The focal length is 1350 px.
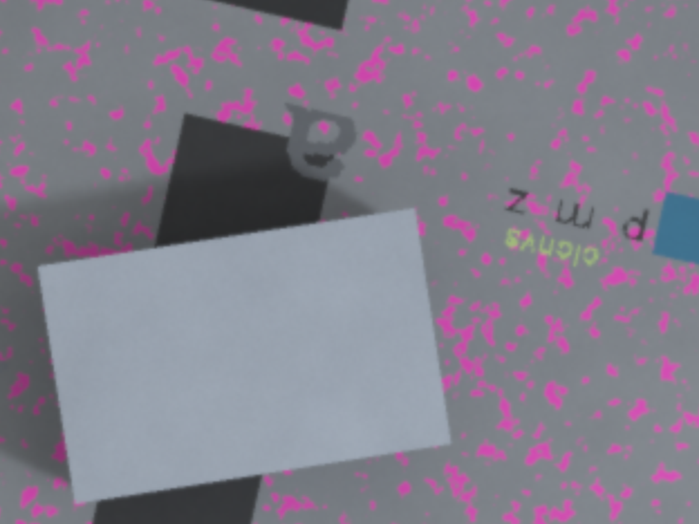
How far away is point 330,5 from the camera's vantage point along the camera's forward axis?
0.333 meters

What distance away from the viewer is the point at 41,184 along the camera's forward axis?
319mm

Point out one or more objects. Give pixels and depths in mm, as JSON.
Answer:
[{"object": "block", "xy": [245, 354], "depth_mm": 296}]

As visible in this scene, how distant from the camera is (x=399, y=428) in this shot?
11.82 inches

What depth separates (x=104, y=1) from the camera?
0.324 meters
